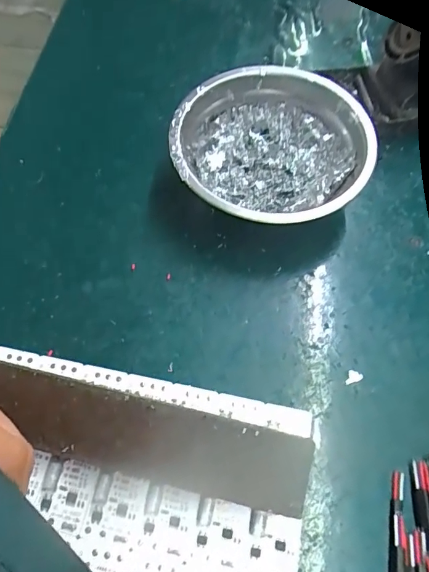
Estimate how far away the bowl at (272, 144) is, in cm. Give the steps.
Edge pixels: (169, 144), (377, 144)
Physical size ≈ 14.0 cm
Size in pixels = 377 - 169 = 208 px
Focal length ≈ 440 px
Distance from the camera = focal length * physical size / size in pixels = 440 * 14.0 / 208 = 29.6 cm
